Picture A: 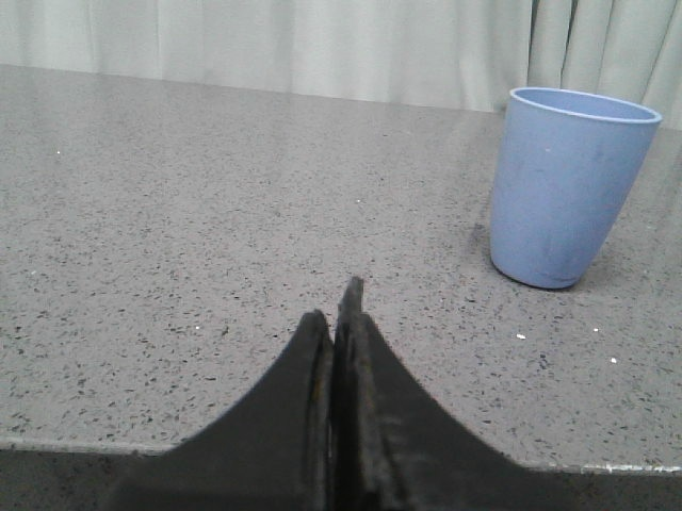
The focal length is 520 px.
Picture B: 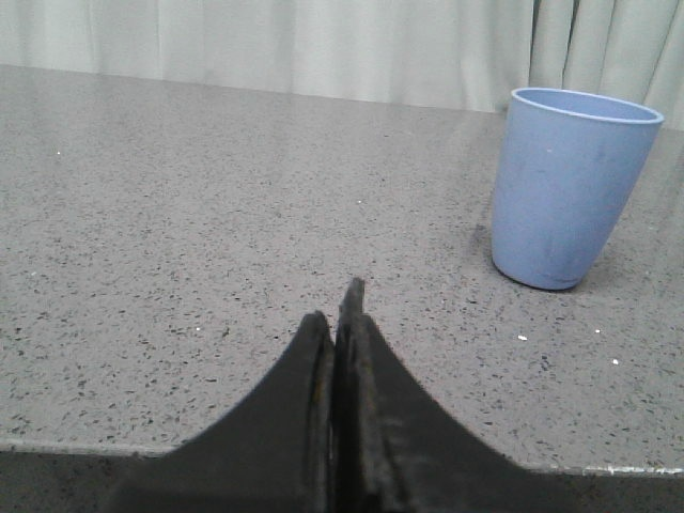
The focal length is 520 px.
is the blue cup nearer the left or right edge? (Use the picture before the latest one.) right
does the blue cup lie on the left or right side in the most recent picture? right
